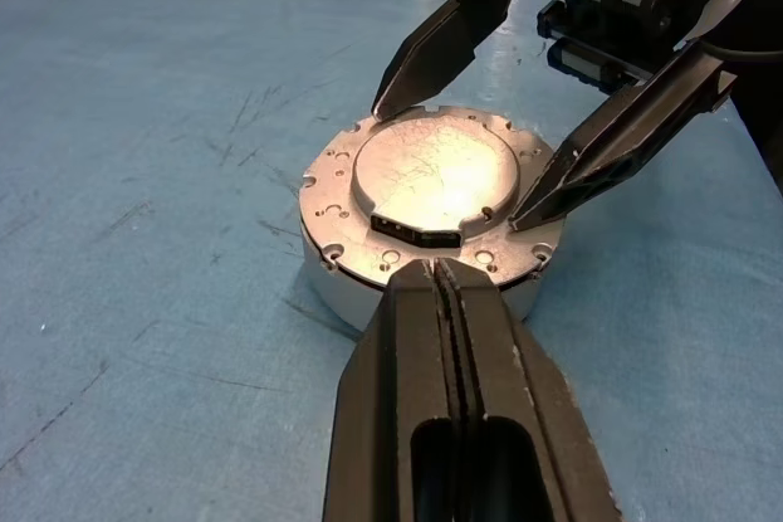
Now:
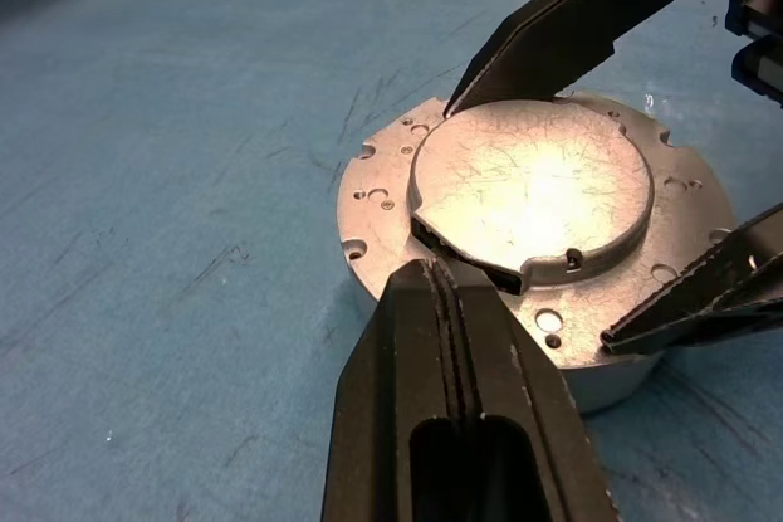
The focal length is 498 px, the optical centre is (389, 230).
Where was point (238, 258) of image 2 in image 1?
[146, 212]
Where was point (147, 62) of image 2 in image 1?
[57, 60]
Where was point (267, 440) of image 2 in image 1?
[169, 323]
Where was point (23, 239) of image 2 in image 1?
out of view
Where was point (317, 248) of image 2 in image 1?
[210, 205]
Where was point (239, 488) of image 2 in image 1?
[149, 351]
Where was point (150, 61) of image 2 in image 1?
[60, 59]
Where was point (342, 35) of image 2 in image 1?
[237, 51]
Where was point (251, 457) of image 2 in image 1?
[158, 333]
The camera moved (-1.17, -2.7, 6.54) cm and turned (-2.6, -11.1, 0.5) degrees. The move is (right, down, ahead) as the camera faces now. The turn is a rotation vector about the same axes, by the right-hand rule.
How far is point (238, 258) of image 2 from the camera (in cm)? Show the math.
Same point in image 1: (146, 212)
Lens distortion: small
Corrected for the turn = (146, 212) rotated by (2.6, 11.1, -0.5) degrees = (256, 193)
Shift in y = 193 − 258 = -65 px
Pixels from centre = 193 − 230 = -37 px
Depth = (focal length × move down − pixels from centre × move ahead) / shift = (498 × (-2.7) − (-37) × 6.54) / (-65) = (-1344.6 − (-241.98)) / (-65) = -1102.62 / (-65) = 17.0 cm
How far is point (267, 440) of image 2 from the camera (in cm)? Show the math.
Same point in image 1: (169, 323)
Lens distortion: small
Corrected for the turn = (169, 323) rotated by (2.6, 11.1, -0.5) degrees = (278, 296)
Shift in y = 296 − 440 = -144 px
Pixels from centre = 296 − 230 = 66 px
Depth = (focal length × move down − pixels from centre × move ahead) / shift = (498 × (-2.7) − 66 × 6.54) / (-144) = (-1344.6 − 431.64) / (-144) = -1776.24 / (-144) = 12.3 cm
